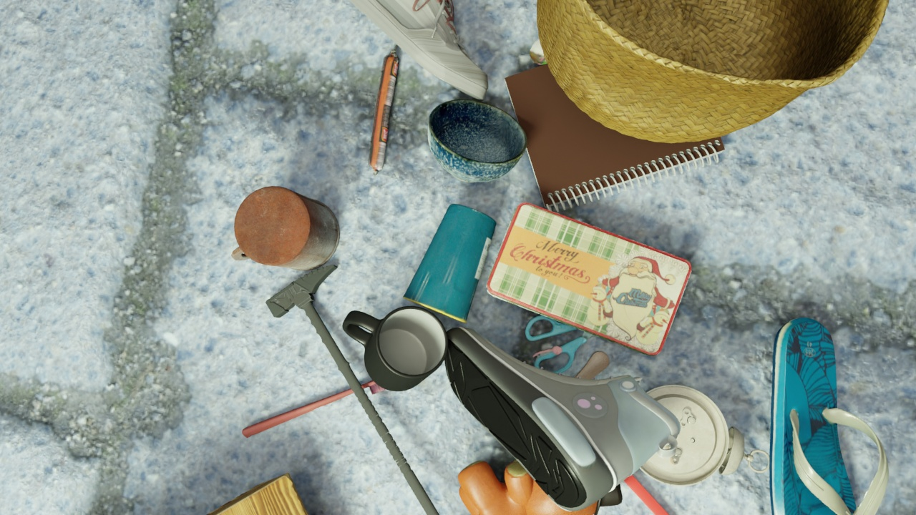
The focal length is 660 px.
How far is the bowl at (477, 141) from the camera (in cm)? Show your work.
Opposite edges: (428, 141), (526, 141)
True size parallel to the image plane ≈ 11.2 cm
Size in pixels = 526 - 428 = 98 px
Distance from the camera = focal length × true size / size in pixels = 660 × 11.2 / 98 = 75.4 cm
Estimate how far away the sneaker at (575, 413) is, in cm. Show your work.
Opposite edges: (451, 329), (607, 497)
True size parallel to the image plane ≈ 24.5 cm
Size in pixels = √((607 - 451)² + (497 - 329)²) = 229 px
Distance from the camera = focal length × true size / size in pixels = 660 × 24.5 / 229 = 70.6 cm
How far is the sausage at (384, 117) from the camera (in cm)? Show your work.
Opposite edges: (395, 45), (375, 172)
True size parallel to the image plane ≈ 15.6 cm
Size in pixels = √((395 - 375)² + (172 - 45)²) = 129 px
Distance from the camera = focal length × true size / size in pixels = 660 × 15.6 / 129 = 79.8 cm
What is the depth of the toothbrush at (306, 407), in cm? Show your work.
Opposite edges: (242, 435), (377, 385)
True size parallel to the image plane ≈ 17.2 cm
Size in pixels = √((377 - 242)² + (435 - 385)²) = 144 px
Distance from the camera = focal length × true size / size in pixels = 660 × 17.2 / 144 = 78.8 cm
